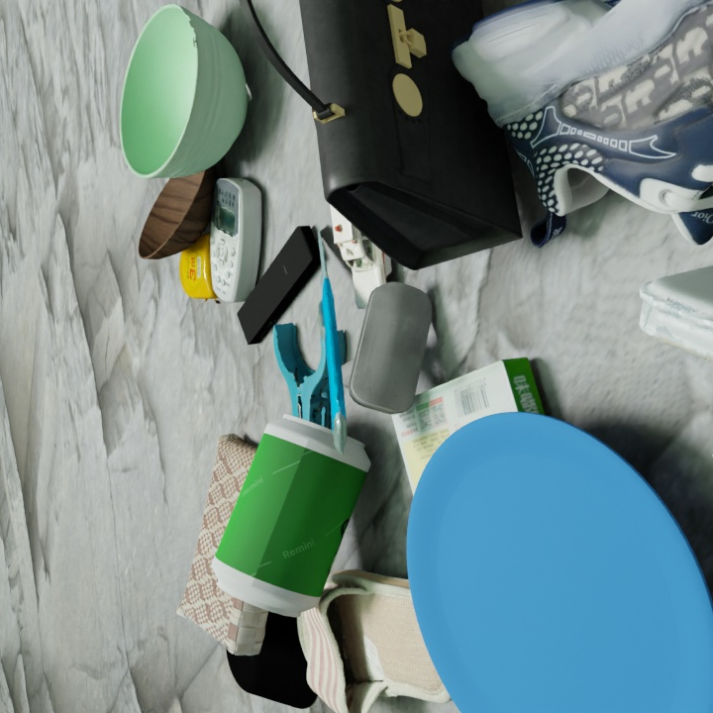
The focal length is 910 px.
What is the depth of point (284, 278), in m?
0.792
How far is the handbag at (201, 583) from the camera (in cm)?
85.5
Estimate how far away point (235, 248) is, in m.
0.822
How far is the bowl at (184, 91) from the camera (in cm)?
80.6
